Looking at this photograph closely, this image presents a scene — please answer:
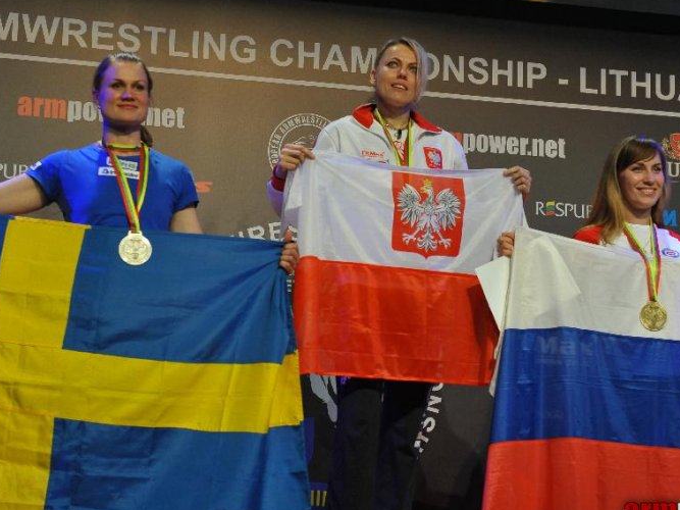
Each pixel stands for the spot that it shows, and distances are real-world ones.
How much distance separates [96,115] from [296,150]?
1493mm

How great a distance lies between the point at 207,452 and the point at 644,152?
1765 millimetres

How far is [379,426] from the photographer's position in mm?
3041

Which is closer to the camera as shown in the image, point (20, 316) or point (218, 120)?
point (20, 316)

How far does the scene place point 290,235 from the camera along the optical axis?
3.21 m

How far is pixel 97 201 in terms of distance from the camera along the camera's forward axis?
10.5ft

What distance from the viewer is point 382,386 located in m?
3.11

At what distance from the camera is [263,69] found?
4496mm

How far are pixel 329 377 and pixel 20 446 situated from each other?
1681mm

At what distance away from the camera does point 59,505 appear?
9.47 ft

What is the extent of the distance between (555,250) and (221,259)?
1034 mm

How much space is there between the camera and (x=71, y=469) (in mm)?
2915

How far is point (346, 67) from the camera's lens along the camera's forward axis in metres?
4.56

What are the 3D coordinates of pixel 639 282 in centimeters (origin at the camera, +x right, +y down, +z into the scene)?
(95, 9, 324)

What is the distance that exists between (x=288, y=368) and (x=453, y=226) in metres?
0.72

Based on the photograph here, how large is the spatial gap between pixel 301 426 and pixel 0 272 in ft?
3.24

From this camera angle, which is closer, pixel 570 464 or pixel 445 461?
pixel 570 464

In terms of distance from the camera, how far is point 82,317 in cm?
302

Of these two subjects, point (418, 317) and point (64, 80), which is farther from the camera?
point (64, 80)

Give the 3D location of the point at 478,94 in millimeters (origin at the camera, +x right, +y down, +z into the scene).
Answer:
(626, -725, 4617)

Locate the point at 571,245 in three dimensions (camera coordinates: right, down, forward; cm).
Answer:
(73, -3, 323)
